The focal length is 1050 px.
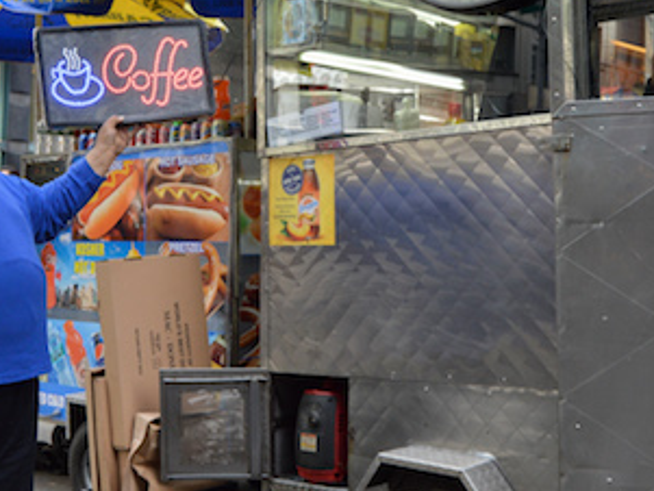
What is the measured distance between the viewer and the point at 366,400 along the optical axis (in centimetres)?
444

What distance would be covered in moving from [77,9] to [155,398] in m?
4.11

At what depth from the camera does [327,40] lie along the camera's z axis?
4.83 metres

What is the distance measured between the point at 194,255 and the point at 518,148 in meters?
2.02

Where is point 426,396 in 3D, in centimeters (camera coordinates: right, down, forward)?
(40, 61, 422)

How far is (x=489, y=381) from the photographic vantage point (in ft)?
13.1

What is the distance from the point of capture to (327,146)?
15.2ft

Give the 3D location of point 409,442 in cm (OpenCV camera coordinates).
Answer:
(34, 79, 426)

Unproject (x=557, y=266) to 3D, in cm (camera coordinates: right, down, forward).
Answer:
(83, 8, 374)

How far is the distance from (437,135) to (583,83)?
0.70m

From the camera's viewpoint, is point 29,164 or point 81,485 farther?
point 29,164

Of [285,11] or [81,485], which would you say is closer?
[285,11]

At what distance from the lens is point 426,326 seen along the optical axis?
422cm

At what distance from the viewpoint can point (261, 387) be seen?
4.84 meters

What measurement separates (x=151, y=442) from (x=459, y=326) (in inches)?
63.1

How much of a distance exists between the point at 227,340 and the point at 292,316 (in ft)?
2.69

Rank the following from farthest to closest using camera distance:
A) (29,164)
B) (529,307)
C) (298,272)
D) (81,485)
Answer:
(29,164), (81,485), (298,272), (529,307)

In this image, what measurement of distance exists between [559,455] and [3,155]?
1177 inches

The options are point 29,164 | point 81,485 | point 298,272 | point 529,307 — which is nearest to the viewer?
point 529,307

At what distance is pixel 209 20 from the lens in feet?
26.2

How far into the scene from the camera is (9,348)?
3.83m

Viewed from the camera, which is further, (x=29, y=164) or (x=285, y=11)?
(x=29, y=164)

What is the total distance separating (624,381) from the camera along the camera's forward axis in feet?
11.7
